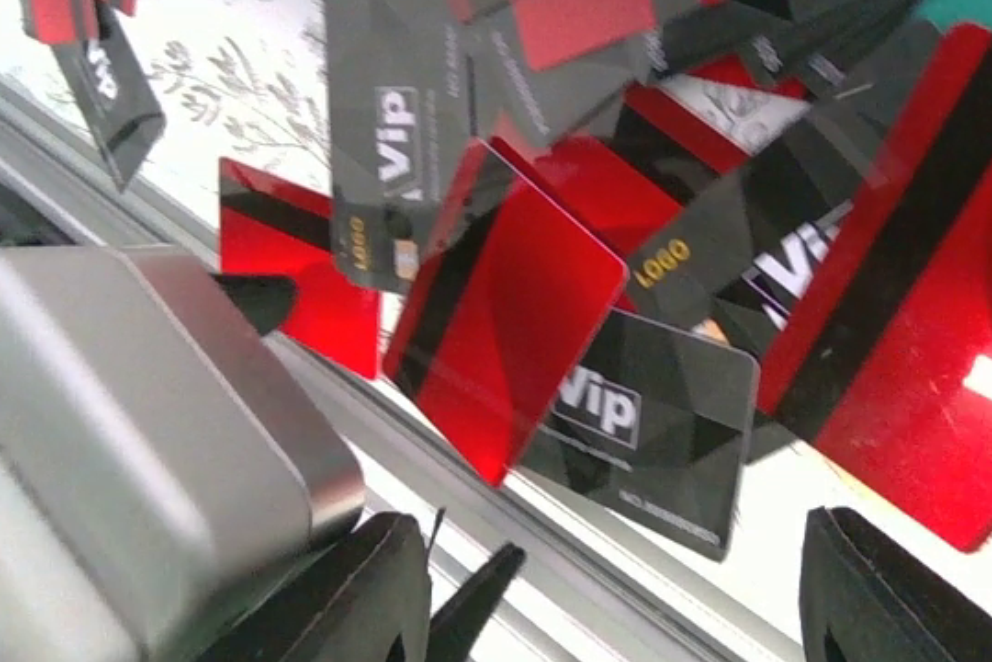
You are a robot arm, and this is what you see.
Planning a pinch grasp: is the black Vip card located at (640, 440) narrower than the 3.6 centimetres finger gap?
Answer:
Nope.
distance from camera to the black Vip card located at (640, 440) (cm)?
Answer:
19.1
